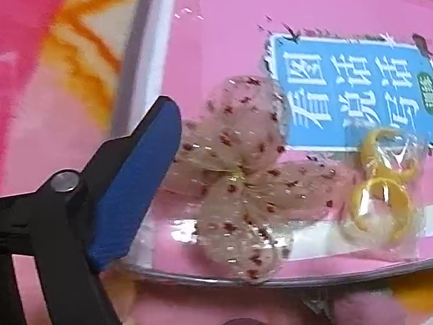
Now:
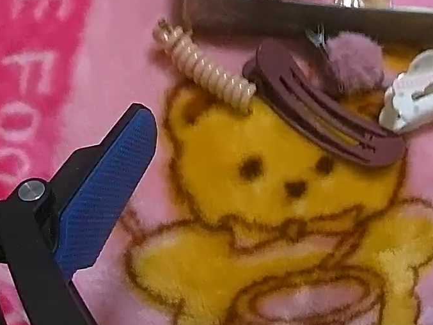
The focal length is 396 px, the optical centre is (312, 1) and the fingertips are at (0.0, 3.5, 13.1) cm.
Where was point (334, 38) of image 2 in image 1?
[340, 301]
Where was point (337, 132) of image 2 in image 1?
out of view
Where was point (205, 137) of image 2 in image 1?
out of view
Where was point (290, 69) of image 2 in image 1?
out of view
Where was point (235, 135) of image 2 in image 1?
out of view
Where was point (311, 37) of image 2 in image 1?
[308, 303]
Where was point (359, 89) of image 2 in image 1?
out of view
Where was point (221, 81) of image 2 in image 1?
out of view
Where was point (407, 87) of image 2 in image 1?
out of view
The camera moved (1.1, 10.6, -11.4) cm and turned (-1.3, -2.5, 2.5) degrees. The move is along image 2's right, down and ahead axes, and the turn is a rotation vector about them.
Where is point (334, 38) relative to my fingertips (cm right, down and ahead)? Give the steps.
In image 1: (340, 301)
Lens distortion: too large to triangulate
Estimated depth ≈ 25.7 cm
Right of the camera = (x - centre x) · depth / focal length = (334 - 312) · 25.7 / 396 = 1.4 cm
Down from the camera = (y - centre y) · depth / focal length = (38 - 1) · 25.7 / 396 = 2.4 cm
Offset = (right, down, depth) - fingertips = (1.4, 2.4, 25.7) - (0.0, 3.5, 13.1) = (1.4, -1.1, 12.6) cm
Between the fingers? no
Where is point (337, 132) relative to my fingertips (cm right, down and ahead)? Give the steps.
In image 1: out of view, so can't triangulate
Estimated depth ≈ 22.3 cm
Right of the camera ≈ 1.5 cm
Down from the camera ≈ 7.7 cm
Offset = (right, down, depth) - fingertips = (1.5, 7.7, 22.3) - (0.0, 3.5, 13.1) = (1.5, 4.2, 9.2) cm
Between the fingers? no
